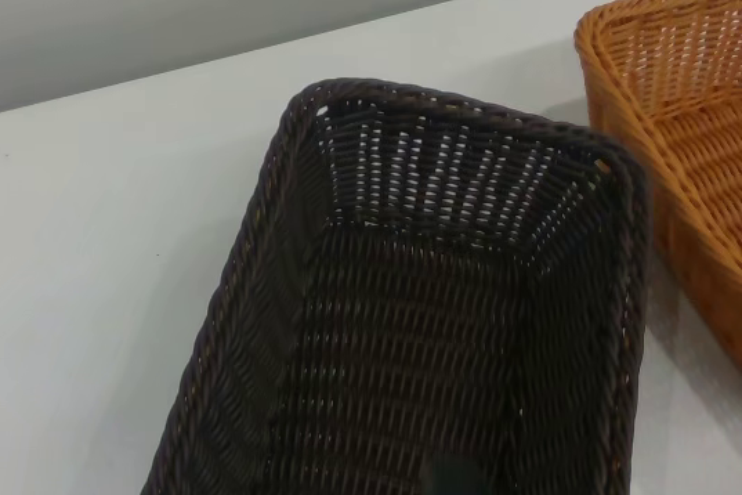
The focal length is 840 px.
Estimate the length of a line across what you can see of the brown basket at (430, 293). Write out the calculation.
Real span ≈ 20.3 cm
Edges: (196, 341), (633, 414)
Span in the image = √((633 - 196)² + (414 - 341)²) = 443 px
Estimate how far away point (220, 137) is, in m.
0.602
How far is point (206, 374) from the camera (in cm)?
39.7
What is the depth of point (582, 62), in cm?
53.7
